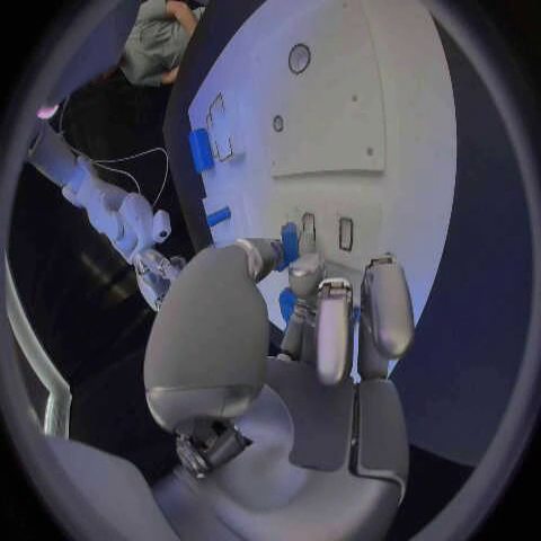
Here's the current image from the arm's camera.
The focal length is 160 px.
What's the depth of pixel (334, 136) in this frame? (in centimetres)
approximately 9.1 centimetres
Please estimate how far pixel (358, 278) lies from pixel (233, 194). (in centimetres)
approximately 20.1 centimetres
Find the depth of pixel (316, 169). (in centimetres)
approximately 11.3 centimetres
